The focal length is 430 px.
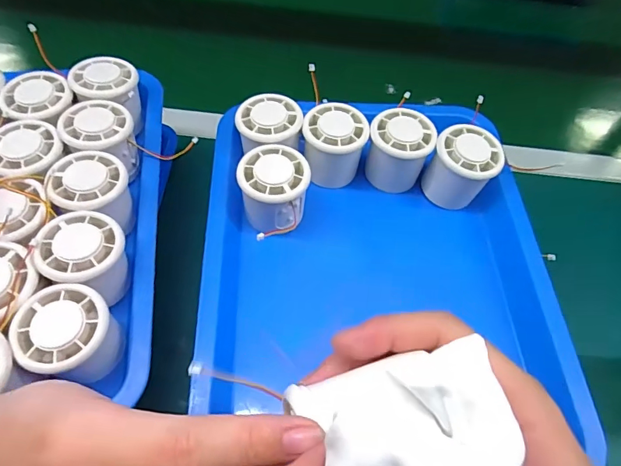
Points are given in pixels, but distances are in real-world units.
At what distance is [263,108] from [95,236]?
0.171 metres

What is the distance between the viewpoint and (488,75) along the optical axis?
115.7cm

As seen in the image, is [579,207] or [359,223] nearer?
[359,223]

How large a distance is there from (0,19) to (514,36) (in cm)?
118.5

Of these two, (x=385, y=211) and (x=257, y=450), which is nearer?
(x=257, y=450)

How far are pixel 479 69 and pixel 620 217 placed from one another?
2.565 ft

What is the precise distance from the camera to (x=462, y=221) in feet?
1.284

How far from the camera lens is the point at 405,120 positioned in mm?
378

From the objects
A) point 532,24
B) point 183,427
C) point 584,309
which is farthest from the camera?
point 532,24

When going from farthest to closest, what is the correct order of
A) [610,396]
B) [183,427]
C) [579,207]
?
[579,207] > [610,396] > [183,427]

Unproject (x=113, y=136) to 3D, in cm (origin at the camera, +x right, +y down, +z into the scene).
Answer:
(-16.0, -7.8, 35.2)

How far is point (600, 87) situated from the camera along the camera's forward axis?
1.021 metres

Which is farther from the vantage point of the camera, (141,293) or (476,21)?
(476,21)

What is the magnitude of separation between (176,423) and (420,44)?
4.107 ft

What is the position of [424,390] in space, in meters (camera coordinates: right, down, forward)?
(0.033, 0.045, 0.124)

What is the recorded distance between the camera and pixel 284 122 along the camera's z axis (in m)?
0.369

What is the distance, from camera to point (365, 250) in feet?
1.329

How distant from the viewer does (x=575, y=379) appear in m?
0.295

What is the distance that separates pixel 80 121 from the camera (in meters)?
0.356

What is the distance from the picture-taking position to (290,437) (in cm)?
13.0

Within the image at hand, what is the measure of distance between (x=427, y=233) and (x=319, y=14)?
3.438 feet

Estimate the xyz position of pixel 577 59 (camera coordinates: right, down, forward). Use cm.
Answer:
(62.9, -41.0, 102.5)

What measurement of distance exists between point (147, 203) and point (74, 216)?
0.057m
